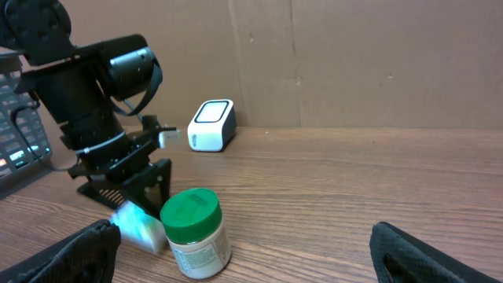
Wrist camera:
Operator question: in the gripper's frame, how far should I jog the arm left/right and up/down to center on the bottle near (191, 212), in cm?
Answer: Shift 6.3 centimeters left and 11.4 centimeters down.
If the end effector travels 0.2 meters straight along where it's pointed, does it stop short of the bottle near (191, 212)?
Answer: No.
